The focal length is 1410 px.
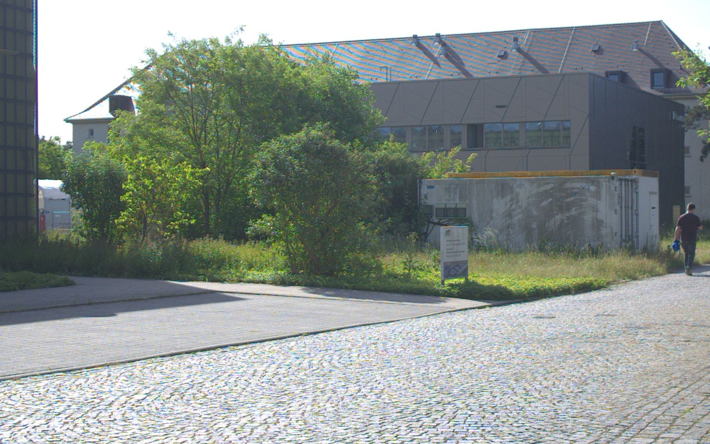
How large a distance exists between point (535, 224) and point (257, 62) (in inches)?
388

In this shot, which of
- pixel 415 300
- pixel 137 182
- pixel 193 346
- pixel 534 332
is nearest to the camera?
pixel 193 346

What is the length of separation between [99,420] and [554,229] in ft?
102

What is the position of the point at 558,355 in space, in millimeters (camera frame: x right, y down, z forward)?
(2158, 1406, 14934)

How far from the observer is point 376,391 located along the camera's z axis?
38.7ft

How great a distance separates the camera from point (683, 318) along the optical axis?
20736mm

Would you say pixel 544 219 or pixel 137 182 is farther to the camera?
pixel 544 219

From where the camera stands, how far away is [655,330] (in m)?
18.5

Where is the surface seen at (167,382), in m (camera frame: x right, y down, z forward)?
(-1.65, 1.41, 12.46)

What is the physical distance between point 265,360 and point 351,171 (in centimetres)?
1371

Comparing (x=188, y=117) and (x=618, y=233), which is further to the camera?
(x=188, y=117)

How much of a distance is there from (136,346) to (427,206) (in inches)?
1139

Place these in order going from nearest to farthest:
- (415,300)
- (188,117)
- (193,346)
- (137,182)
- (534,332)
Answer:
(193,346)
(534,332)
(415,300)
(137,182)
(188,117)

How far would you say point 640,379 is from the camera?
1280cm

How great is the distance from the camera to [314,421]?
9.95 m

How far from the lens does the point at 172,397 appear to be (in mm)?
11379

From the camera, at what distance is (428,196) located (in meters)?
42.2

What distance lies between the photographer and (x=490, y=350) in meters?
15.6

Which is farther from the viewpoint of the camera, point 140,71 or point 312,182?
point 140,71

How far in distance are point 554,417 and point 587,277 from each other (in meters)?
20.8

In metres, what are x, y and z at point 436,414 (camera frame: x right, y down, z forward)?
(0.60, 1.41, 10.41)

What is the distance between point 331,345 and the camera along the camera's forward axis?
1615 centimetres

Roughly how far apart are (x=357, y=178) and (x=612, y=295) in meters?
5.47
